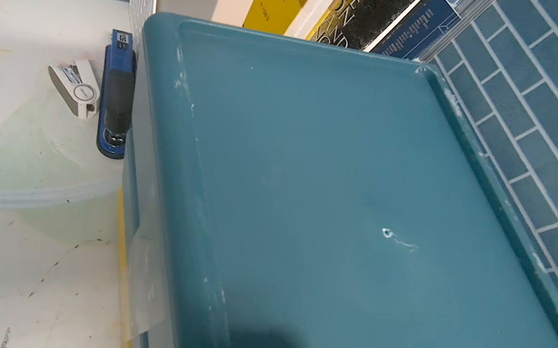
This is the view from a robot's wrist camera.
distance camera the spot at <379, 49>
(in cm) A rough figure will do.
Around 45 cm.
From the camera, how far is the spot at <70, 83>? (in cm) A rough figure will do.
Around 31 cm.
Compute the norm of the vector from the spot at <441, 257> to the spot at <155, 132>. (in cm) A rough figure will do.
Around 13 cm.
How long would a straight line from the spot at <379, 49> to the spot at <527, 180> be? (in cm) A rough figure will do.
Around 41 cm.
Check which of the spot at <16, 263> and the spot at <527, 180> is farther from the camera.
The spot at <527, 180>.
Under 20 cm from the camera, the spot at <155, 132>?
Yes.
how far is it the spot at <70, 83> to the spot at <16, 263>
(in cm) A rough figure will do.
Around 19 cm.
